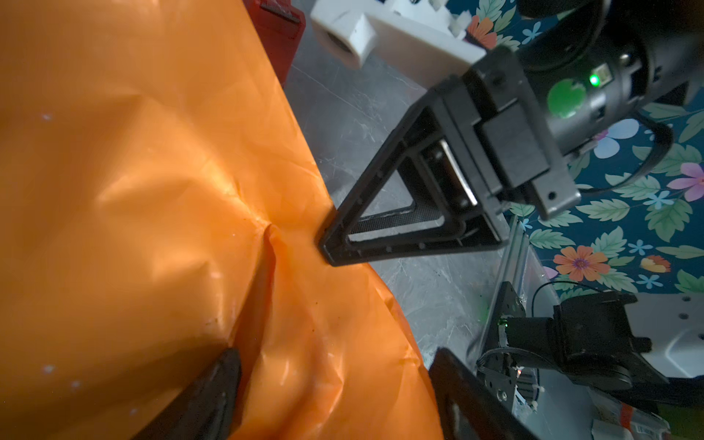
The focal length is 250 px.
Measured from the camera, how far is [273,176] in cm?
11.5

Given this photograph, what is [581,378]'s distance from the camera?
0.28 meters

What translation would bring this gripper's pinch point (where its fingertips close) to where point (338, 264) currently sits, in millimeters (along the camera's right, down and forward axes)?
(1, -31, 33)

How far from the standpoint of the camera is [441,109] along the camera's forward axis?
0.09 m

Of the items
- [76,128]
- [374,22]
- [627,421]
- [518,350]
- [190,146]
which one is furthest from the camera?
[627,421]

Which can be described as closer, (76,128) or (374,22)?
(76,128)

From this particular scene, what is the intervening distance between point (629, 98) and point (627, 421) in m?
0.72

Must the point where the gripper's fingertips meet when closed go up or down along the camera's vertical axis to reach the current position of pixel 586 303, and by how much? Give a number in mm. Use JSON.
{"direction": "down", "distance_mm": 40}

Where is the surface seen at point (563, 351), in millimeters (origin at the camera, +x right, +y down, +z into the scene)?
(277, 147, 300)

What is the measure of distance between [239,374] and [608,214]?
708 millimetres

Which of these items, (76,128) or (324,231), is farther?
(324,231)

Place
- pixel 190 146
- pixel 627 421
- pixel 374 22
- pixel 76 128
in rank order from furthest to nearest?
pixel 627 421 > pixel 374 22 > pixel 190 146 > pixel 76 128

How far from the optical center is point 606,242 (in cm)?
51.1

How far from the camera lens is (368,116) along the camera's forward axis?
1.082 ft

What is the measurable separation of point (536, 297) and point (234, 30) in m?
0.66

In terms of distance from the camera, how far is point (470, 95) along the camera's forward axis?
96mm

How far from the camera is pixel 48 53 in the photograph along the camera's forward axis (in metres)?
0.07

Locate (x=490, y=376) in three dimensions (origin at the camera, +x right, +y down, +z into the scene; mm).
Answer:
(199, 186, 317)

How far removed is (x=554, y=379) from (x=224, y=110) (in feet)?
2.16

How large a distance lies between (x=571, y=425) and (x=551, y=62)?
2.083 feet

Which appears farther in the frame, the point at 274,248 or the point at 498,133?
the point at 274,248

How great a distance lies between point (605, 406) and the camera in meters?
0.52

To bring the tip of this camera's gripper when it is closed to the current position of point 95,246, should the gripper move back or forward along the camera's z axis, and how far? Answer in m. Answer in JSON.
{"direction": "back", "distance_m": 0.020}

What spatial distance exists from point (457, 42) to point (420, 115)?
0.04m

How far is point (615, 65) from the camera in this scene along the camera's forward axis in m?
0.10

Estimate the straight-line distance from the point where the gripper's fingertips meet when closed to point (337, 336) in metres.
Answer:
0.03

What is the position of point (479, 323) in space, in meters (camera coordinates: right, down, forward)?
(0.209, 0.139, 0.360)
